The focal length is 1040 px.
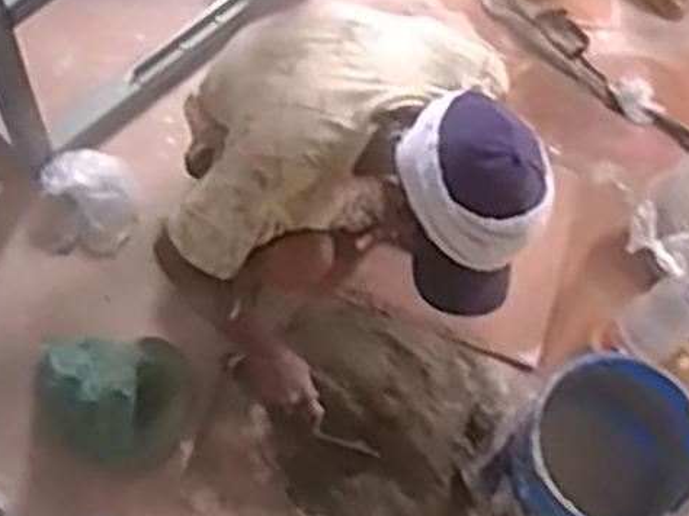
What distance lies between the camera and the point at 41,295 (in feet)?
5.848

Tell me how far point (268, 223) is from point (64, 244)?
56.7 cm

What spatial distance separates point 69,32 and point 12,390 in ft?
2.118

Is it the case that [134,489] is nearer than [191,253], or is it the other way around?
[191,253]

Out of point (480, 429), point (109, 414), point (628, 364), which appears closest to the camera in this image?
point (109, 414)

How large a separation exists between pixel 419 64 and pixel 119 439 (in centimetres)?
66.2

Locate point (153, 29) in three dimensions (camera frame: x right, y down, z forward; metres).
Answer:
(-0.353, -0.422, 1.885)

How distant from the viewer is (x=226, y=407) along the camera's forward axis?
67.60 inches

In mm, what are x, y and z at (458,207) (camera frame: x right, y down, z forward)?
(131, -59, 1209)

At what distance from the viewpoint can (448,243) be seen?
1.234m

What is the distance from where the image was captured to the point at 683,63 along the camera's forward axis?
2.039 metres

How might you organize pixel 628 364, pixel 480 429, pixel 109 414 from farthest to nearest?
pixel 480 429
pixel 628 364
pixel 109 414

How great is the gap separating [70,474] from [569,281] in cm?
92.3

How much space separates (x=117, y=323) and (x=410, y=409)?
0.516 metres

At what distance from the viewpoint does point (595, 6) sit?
2056mm

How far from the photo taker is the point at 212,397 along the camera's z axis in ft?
5.649

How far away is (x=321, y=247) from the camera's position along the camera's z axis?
1.490 metres

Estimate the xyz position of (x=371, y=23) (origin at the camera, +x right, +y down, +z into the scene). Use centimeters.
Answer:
(3.8, -32.9, 145.2)

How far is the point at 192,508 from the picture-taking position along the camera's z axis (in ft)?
5.523

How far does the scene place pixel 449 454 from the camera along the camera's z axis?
1685 millimetres

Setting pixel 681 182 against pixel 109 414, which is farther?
pixel 681 182

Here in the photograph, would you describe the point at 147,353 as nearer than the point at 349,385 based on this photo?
Yes

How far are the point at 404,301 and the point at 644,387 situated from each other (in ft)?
1.451
